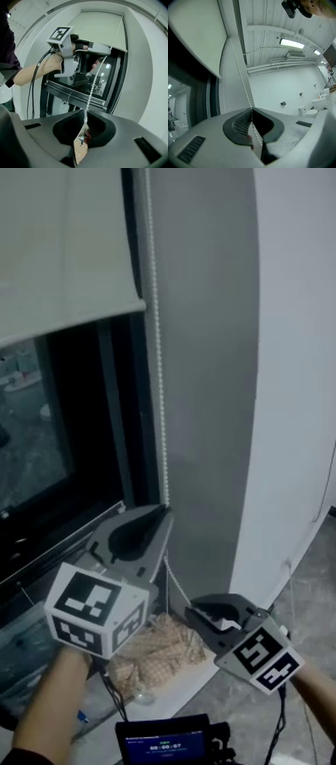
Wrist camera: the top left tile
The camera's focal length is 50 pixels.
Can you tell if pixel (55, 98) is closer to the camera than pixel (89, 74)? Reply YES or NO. NO
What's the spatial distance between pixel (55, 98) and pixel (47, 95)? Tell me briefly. It comes to 13.6 cm.
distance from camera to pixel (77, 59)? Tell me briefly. 15.9 cm or so.
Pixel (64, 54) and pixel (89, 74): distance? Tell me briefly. The distance is about 35.6 cm.
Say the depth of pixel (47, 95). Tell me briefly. 65.2 cm.
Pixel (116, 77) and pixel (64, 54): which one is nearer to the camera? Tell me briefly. Pixel (64, 54) is the nearer one.
